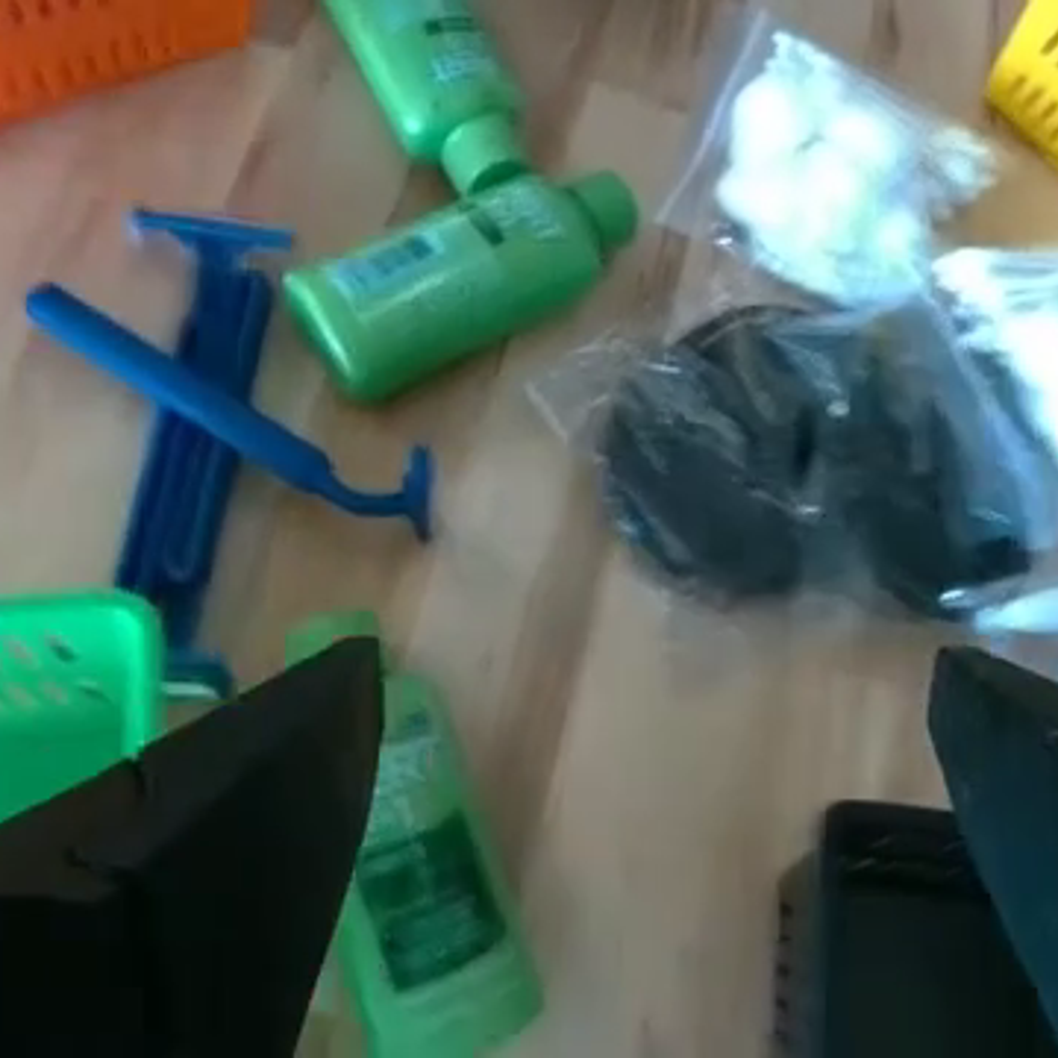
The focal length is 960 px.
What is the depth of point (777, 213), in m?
0.292
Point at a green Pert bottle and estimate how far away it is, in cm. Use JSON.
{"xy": [471, 274], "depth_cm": 25.1}
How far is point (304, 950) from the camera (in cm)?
8.5
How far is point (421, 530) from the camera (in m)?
0.240
